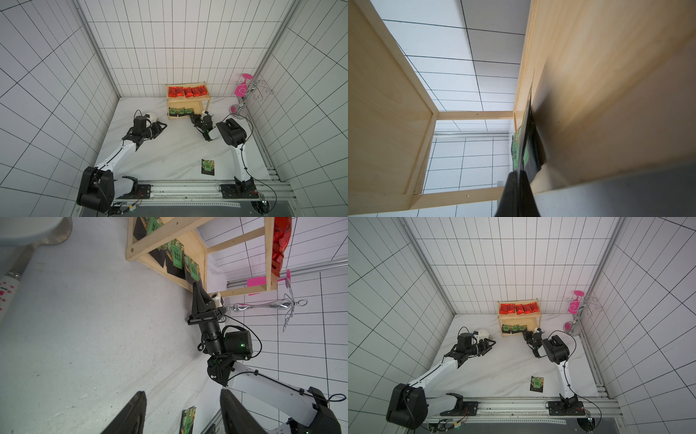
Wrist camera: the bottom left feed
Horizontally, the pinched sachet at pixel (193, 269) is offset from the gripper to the right.
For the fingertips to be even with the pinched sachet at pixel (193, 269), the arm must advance 34.7 cm.
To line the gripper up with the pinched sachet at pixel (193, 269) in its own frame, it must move 6.4 cm up.
